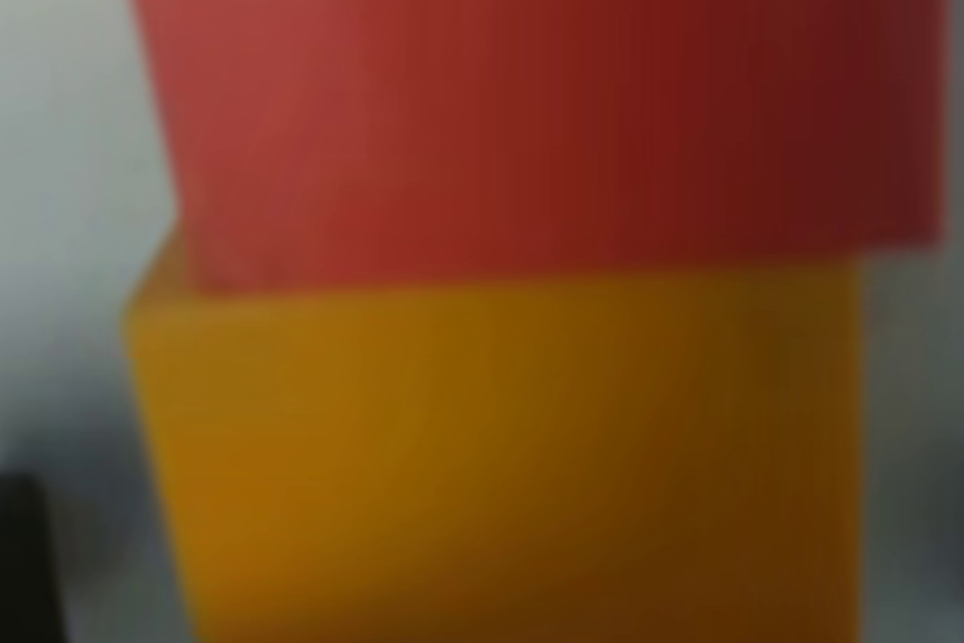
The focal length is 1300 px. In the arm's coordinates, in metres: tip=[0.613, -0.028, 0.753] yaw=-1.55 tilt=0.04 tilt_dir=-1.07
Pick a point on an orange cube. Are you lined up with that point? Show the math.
Orange cube: pixel (496, 489)
Where the gripper would land: (508, 528)
Offset right in the picture ≈ -0.003 m
Offset up in the picture ≈ 0.021 m
Picture right, in the arm's axes = (cos(yaw), sin(yaw)) = (cos(-1.55), sin(-1.55)) = (0.021, -1.000)
Picture up, in the arm's axes = (-sin(yaw), cos(yaw)) = (1.000, 0.021)
Move = offset right × picture right + offset up × picture up = -0.003 × (0.021, -1.000) + 0.021 × (1.000, 0.021) = (0.021, 0.003) m
Target = tip + move = (0.613, -0.028) + (0.021, 0.003) = (0.634, -0.025) m
Distance to move = √(0.021² + 0.003²) = 0.021 m
Lined up (within 0.02 m)? 0.021 ≥ 0.02, so no
